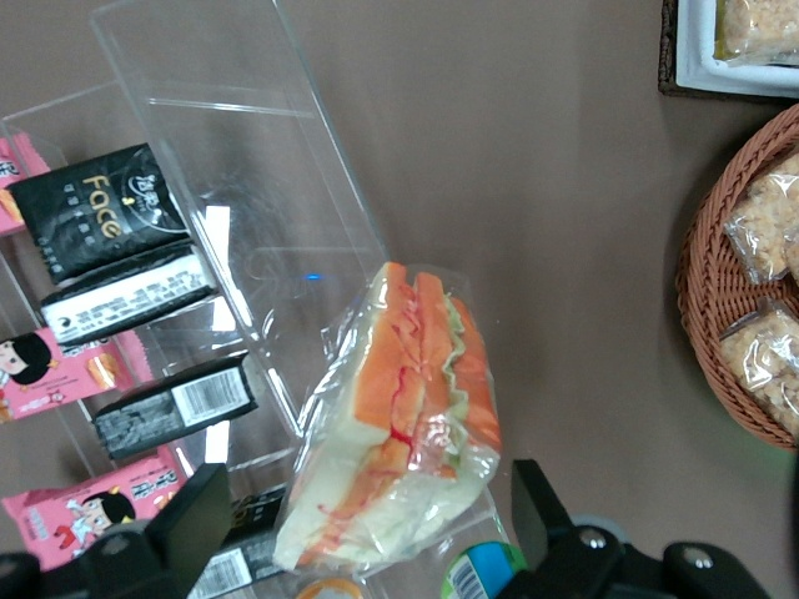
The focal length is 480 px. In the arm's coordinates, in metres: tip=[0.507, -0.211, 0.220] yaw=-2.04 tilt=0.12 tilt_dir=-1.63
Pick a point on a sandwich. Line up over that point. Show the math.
Sandwich: pixel (407, 424)
Going straight down, the gripper lands at: (374, 465)
Offset right in the picture ≈ 0.009 m
Offset up in the picture ≈ 0.020 m
Picture right, in the arm's axes = (cos(yaw), sin(yaw)) = (cos(-2.04), sin(-2.04)) = (-0.452, -0.892)
Picture up, in the arm's axes = (-sin(yaw), cos(yaw)) = (0.892, -0.452)
Move = offset right × picture right + offset up × picture up = 0.009 × (-0.452, -0.892) + 0.020 × (0.892, -0.452) = (0.014, -0.017) m
New position = tip + move = (0.507, -0.211) + (0.014, -0.017) = (0.521, -0.228) m
Length of the move = √(0.014² + (-0.017)²) = 0.022 m
Lined up before moving (within 0.02 m)? 0.022 ≥ 0.02, so no
